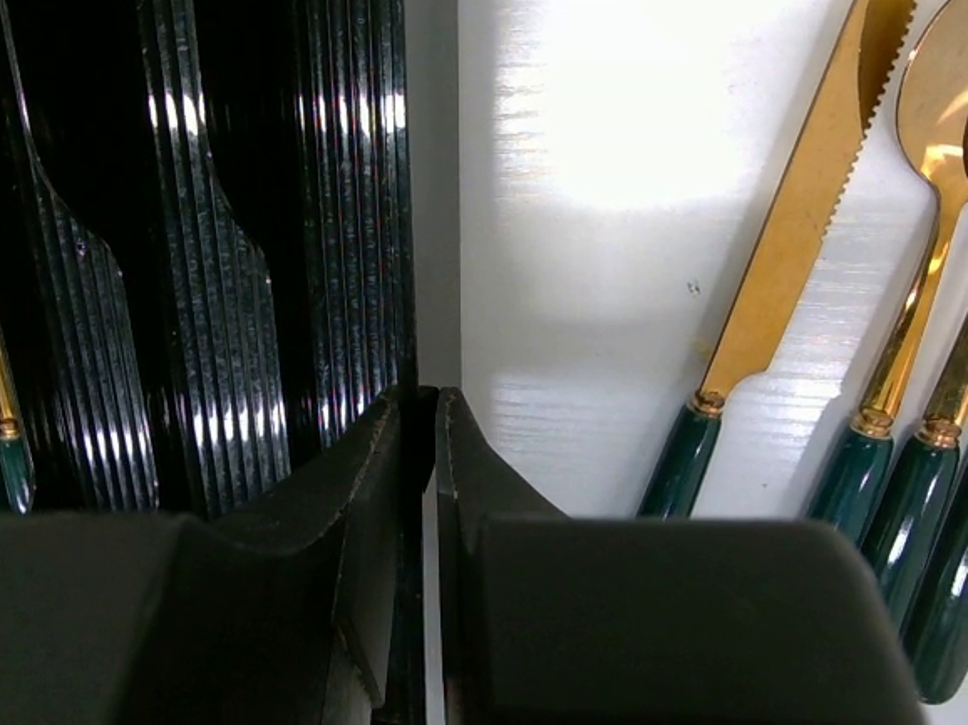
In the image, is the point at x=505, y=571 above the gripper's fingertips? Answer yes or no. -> No.
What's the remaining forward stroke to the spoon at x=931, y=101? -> 3.7 centimetres.
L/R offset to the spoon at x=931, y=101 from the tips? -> Right by 10.3 centimetres.
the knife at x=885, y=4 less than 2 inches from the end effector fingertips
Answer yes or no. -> No.
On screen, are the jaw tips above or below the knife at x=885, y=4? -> Below.
